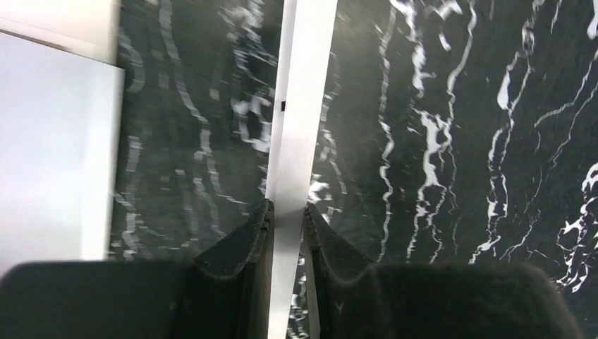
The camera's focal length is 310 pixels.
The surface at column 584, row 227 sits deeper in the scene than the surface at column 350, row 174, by 1.7 in.
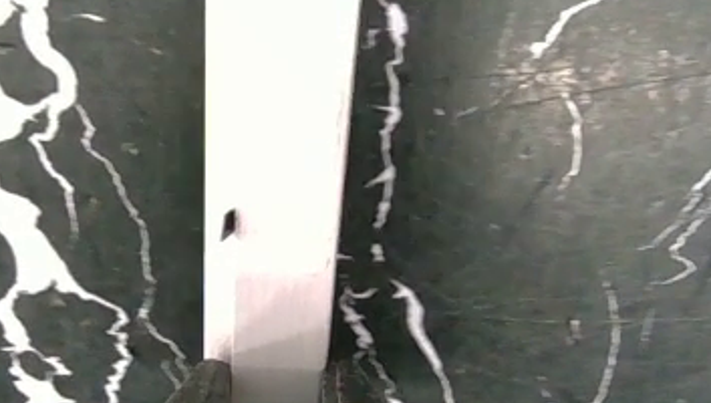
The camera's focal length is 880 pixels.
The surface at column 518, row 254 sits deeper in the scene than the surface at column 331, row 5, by 1.1 in.
